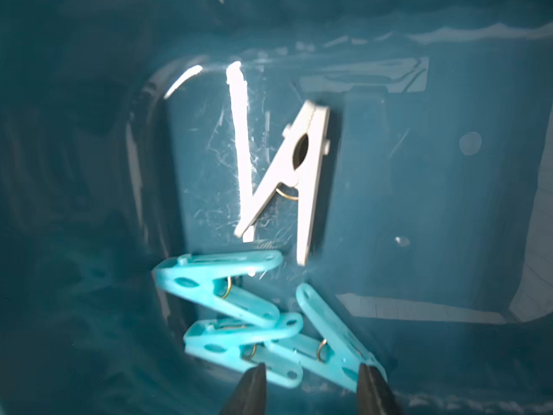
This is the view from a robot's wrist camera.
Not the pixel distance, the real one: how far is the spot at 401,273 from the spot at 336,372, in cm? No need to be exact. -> about 5 centimetres
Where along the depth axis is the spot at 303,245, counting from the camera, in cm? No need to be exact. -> about 11 centimetres
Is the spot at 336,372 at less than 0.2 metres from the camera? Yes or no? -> yes
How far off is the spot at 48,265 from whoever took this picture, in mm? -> about 106 millimetres
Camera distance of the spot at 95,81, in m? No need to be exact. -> about 0.10 metres
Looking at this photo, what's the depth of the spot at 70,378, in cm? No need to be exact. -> about 11 centimetres
